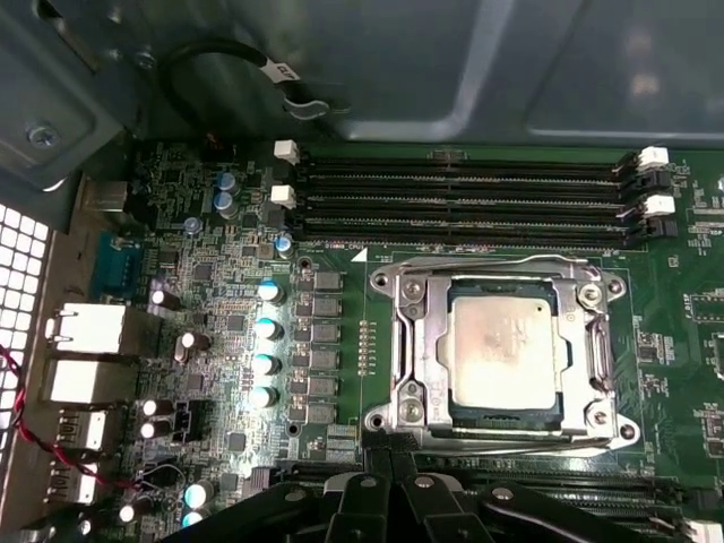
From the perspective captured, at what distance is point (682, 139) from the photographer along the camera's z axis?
0.621ft

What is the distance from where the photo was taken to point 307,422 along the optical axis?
0.546ft

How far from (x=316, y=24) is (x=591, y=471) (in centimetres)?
18.3

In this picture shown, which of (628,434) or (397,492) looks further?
(628,434)

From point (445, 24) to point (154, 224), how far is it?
14.0 cm

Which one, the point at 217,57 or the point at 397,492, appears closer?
the point at 397,492

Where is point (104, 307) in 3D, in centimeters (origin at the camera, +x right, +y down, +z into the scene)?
(-9.0, 1.0, 15.6)

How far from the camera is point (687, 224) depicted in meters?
0.185

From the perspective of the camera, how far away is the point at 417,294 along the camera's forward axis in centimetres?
17.7

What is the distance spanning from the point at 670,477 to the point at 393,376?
109mm

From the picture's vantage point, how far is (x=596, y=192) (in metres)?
0.185

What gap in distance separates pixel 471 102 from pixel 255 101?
85mm

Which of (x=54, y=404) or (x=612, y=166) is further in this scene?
(x=612, y=166)

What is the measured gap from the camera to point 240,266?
0.188 meters

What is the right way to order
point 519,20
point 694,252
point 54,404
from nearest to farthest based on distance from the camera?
1. point 519,20
2. point 54,404
3. point 694,252

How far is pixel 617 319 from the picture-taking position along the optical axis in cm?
17.7

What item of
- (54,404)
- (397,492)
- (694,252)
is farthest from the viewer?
(694,252)

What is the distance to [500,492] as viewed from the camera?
10.5 cm

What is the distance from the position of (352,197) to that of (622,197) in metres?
0.112

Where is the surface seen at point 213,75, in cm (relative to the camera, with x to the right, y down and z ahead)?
(-5.4, -7.3, 16.1)

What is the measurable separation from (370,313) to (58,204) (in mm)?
121

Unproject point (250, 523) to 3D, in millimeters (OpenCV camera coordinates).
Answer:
(-23, 51, 92)

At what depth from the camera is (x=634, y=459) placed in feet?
0.541
